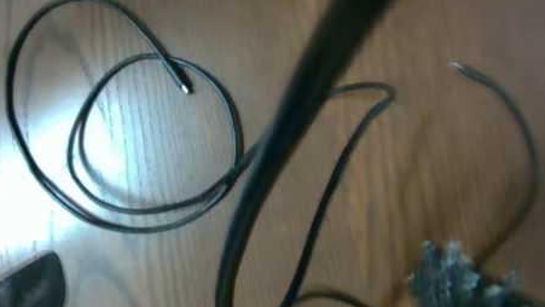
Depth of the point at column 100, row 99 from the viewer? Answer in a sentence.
The camera is separated from the point at column 100, row 99 by 12.8 inches.
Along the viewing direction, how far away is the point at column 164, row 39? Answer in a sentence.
In camera coordinates, the point at column 164, row 39 has a depth of 12.9 inches.
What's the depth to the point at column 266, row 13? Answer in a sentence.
Seen from the camera, the point at column 266, row 13 lies at a depth of 13.0 inches.
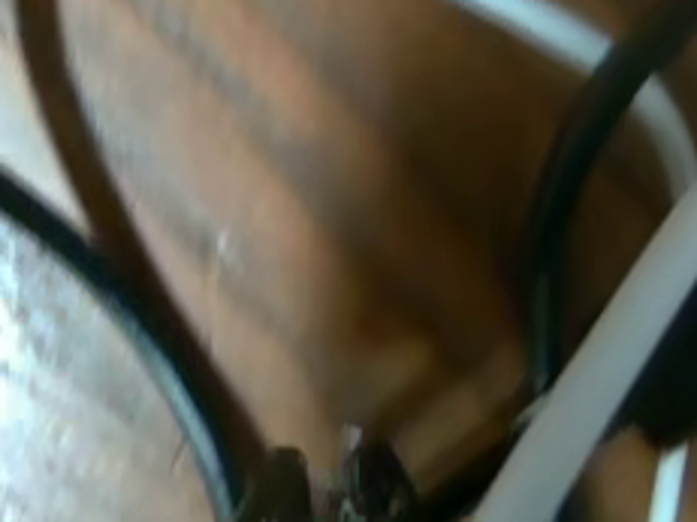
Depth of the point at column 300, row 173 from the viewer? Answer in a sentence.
The camera is separated from the point at column 300, row 173 by 4.4 inches.
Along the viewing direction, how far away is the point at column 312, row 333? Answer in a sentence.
In camera coordinates, the point at column 312, row 333 has a depth of 4.6 inches.
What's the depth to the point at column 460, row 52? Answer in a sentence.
Seen from the camera, the point at column 460, row 52 lies at a depth of 4.3 inches.
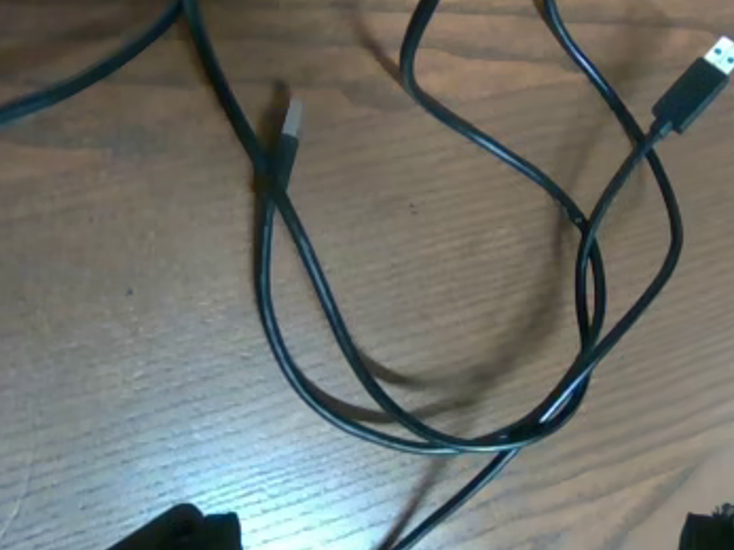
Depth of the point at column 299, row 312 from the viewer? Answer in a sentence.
The camera is separated from the point at column 299, row 312 by 9.6 inches.
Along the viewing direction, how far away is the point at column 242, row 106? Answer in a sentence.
In camera coordinates, the point at column 242, row 106 has a depth of 9.4 inches.
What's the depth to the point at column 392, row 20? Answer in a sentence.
Seen from the camera, the point at column 392, row 20 lies at a depth of 10.0 inches.
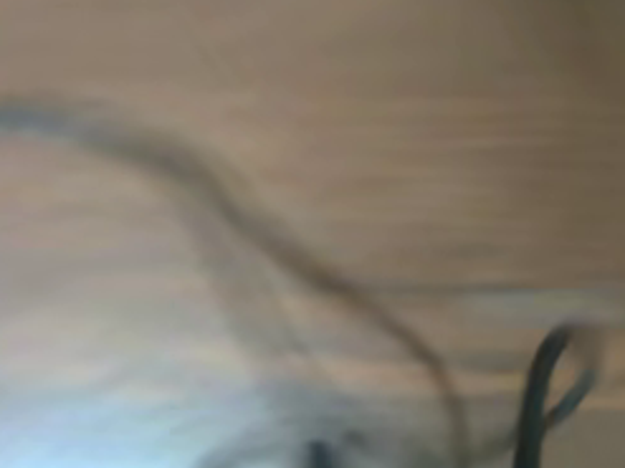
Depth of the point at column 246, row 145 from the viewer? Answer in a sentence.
The camera is separated from the point at column 246, row 145 by 14.3 inches.
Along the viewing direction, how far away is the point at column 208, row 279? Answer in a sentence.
In camera coordinates, the point at column 208, row 279 has a depth of 14.2 inches.
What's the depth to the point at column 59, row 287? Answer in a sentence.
Seen from the camera, the point at column 59, row 287 lies at a depth of 14.1 inches.
